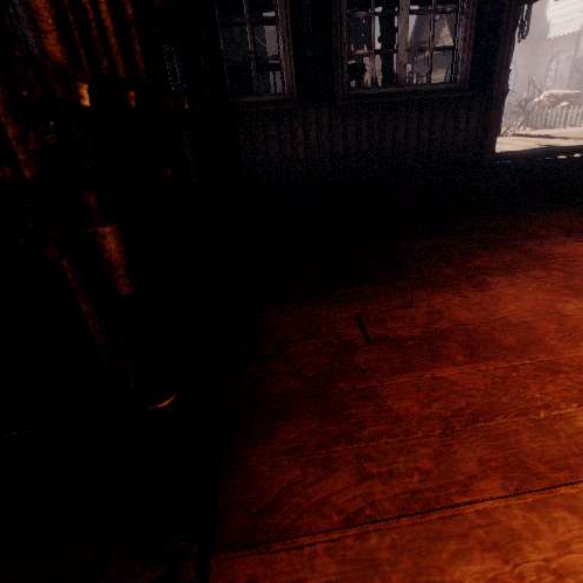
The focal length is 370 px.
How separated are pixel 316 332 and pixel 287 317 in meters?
0.19

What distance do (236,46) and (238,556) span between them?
61.2ft

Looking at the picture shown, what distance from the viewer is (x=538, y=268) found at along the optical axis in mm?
1867

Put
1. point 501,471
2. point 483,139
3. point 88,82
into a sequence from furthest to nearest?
point 483,139
point 501,471
point 88,82

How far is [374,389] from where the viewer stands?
1.17 metres

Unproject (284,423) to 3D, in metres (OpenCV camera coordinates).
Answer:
(-0.02, 0.39, 1.08)

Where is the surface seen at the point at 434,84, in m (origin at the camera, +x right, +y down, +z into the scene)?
(1.68, -2.38, 4.41)

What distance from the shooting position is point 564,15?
2533 cm

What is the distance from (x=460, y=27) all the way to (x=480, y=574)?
5.18m

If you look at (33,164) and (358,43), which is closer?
(33,164)

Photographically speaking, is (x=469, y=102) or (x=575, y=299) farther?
(x=469, y=102)

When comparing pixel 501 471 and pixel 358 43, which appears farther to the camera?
pixel 358 43

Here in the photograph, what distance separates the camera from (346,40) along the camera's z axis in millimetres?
4199

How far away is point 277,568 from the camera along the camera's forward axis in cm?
70

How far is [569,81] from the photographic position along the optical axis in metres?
25.2

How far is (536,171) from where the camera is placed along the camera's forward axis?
13.9ft

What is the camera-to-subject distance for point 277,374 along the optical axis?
1.29 m

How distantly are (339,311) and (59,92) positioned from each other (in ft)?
4.32

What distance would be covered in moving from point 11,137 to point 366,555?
86cm

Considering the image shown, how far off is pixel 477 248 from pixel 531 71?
1400 inches

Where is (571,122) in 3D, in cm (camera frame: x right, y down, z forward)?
(1341, -799, 1738)

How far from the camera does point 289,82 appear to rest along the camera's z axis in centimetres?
427

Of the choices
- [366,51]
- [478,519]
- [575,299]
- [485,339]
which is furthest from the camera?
[366,51]
